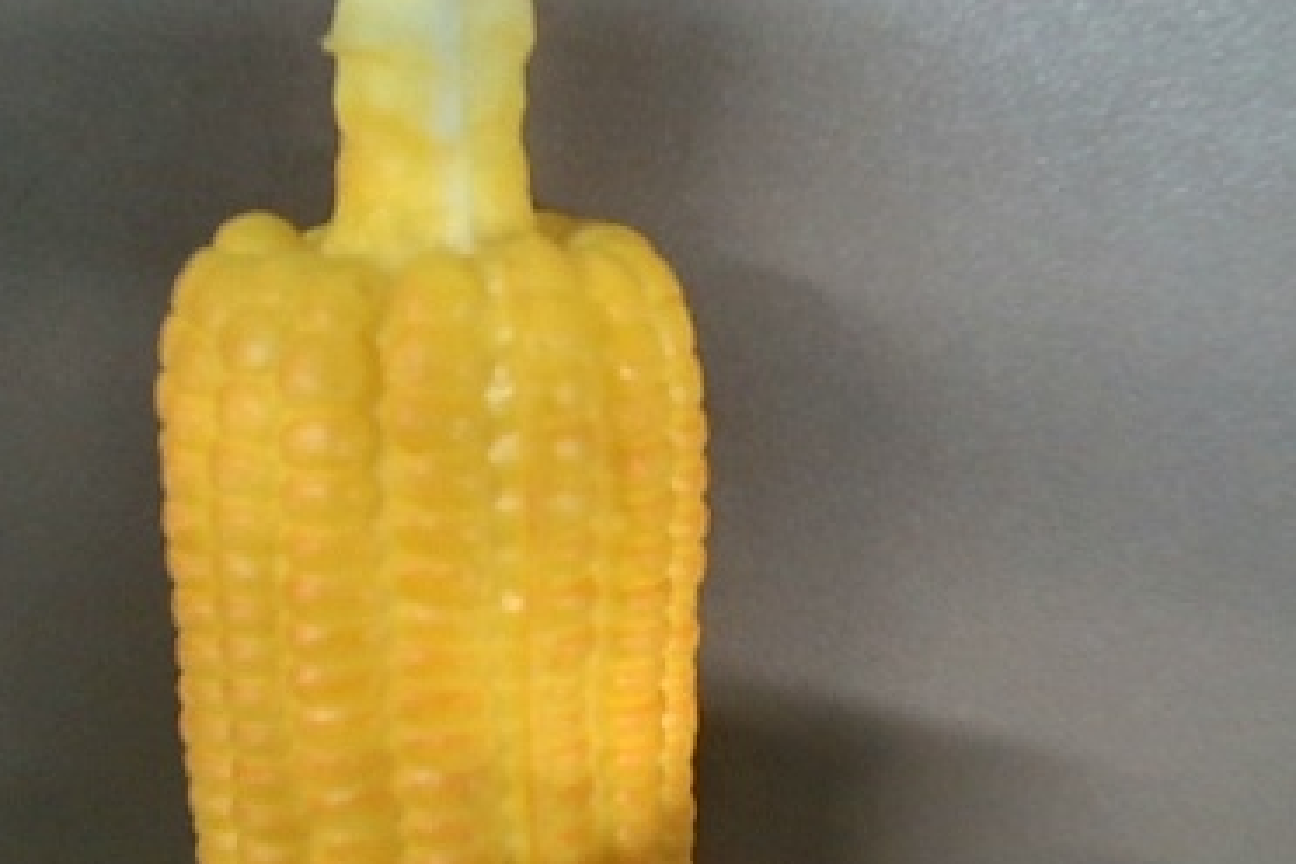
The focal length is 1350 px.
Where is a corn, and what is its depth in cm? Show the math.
Position in the image: (426, 398)
Edge pixels: (172, 573), (702, 573)
Apparent size = 702 − 172 = 530 px
True size ≈ 4.6 cm
Distance from the camera = focal length × true size / apparent size = 1350 × 4.6 / 530 = 11.7 cm
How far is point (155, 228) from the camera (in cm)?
14.3
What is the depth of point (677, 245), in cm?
14.2
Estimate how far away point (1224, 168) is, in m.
0.14
